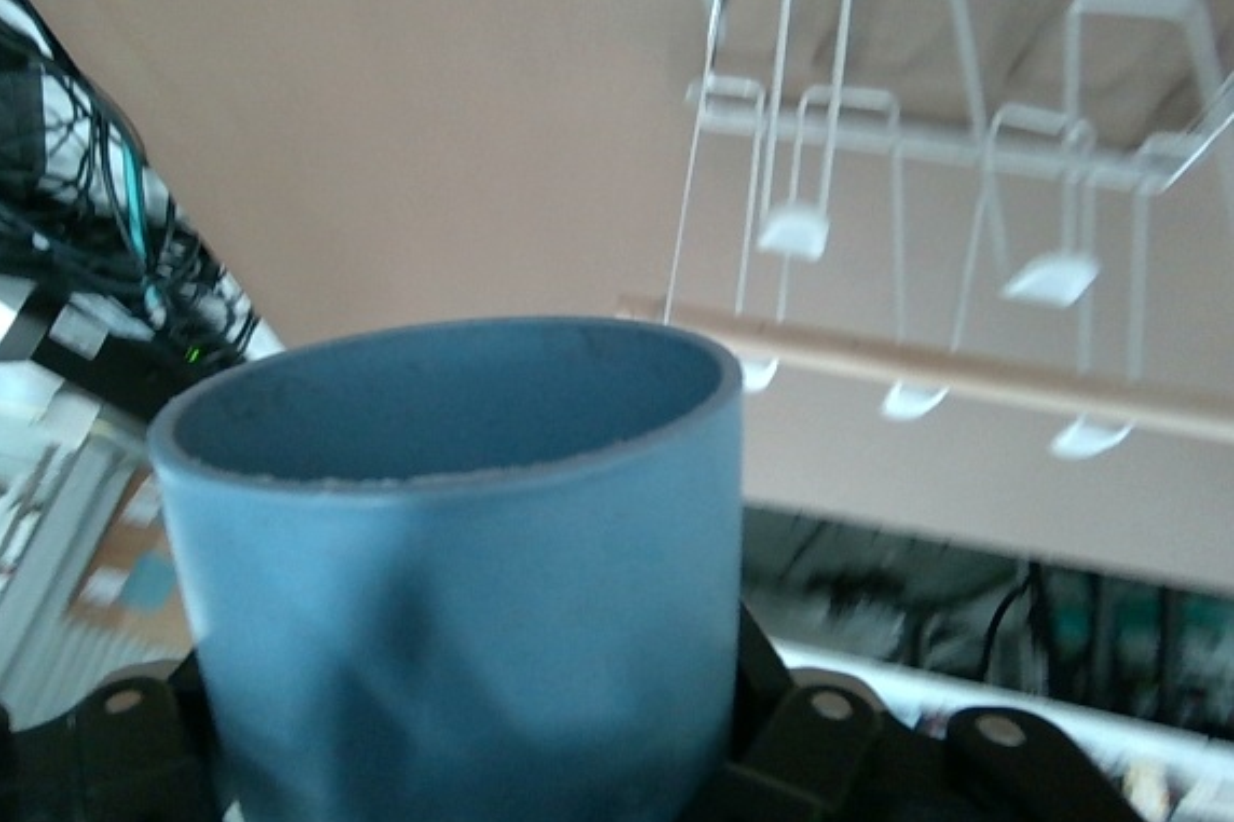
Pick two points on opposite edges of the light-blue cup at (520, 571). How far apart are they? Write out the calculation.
Physical span ≈ 6.4 cm
Endpoints: (180, 571), (738, 571)
Apparent span = 738 - 180 = 558 px
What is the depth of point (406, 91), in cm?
48.9
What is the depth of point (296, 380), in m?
0.128
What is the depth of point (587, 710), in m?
0.084
